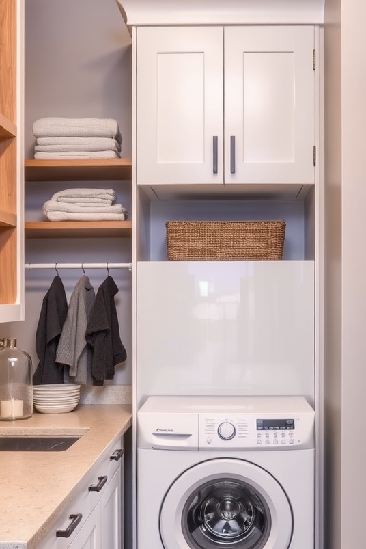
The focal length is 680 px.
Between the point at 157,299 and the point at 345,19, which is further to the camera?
the point at 157,299

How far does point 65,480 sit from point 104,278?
1.49 m

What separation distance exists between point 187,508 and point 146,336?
27.0 inches

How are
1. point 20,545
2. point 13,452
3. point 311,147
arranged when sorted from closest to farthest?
1. point 20,545
2. point 13,452
3. point 311,147

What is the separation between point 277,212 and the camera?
311 cm

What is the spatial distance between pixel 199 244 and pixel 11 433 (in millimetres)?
1031

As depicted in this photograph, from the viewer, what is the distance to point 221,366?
2.71m

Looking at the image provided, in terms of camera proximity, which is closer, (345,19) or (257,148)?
(345,19)

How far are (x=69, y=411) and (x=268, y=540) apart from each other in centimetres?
101

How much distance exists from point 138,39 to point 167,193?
1.98 ft

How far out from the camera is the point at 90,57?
3.26 meters

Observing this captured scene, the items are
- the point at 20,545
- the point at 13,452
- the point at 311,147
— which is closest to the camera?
the point at 20,545

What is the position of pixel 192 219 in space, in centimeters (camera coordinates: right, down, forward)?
(4, -25, 316)

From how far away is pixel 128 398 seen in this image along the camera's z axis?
3.13 m

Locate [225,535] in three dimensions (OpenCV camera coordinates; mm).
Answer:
(163, 997, 2537)

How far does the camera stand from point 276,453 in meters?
2.45

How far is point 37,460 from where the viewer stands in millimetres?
2003

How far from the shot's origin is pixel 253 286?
2.70 metres

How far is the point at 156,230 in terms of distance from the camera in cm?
316

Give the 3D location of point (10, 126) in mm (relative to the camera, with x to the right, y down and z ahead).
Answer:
(-535, -454, 2187)

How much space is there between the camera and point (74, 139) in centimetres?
288

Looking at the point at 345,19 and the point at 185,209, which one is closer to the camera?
the point at 345,19

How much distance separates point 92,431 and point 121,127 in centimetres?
147
